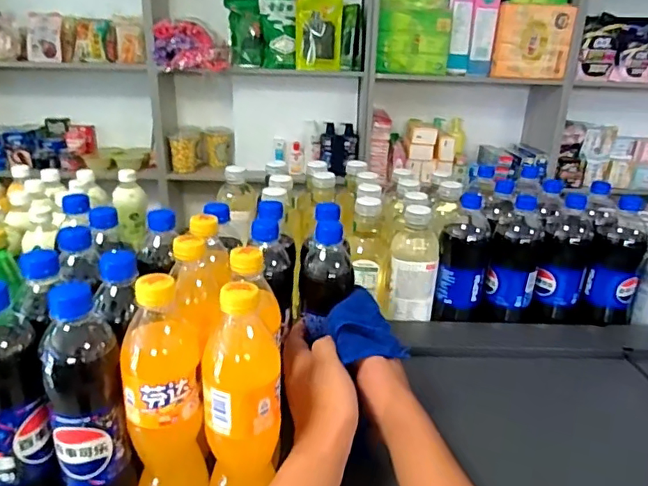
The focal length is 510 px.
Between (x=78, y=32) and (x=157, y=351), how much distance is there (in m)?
1.852

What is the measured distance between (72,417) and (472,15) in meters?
1.788

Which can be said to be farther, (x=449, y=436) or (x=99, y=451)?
(x=449, y=436)

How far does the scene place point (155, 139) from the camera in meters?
1.940

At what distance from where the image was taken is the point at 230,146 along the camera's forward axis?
6.749ft

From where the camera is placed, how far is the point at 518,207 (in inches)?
30.33

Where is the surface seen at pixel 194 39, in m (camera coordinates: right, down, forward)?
(-0.443, -0.695, 1.746)

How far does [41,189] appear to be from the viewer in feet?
2.817

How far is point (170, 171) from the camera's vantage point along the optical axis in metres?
1.948

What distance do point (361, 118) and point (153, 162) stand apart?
81.8cm

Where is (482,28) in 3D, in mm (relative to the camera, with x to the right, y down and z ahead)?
(551, -747, 1781)

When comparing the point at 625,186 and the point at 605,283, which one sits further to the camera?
the point at 625,186

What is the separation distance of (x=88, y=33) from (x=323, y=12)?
2.821 feet

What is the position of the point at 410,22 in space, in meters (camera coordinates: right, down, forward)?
(0.294, -0.746, 1.734)

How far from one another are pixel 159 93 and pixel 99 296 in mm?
1571

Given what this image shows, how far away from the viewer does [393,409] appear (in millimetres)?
479

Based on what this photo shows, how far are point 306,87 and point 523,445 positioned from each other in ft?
5.078

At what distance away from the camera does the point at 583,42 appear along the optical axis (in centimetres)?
174.8

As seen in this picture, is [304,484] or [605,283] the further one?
[605,283]

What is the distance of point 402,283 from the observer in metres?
0.780

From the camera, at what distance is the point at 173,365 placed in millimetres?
403

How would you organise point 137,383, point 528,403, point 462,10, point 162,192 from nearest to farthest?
point 137,383
point 528,403
point 462,10
point 162,192

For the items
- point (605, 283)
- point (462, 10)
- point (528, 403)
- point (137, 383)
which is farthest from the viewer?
point (462, 10)
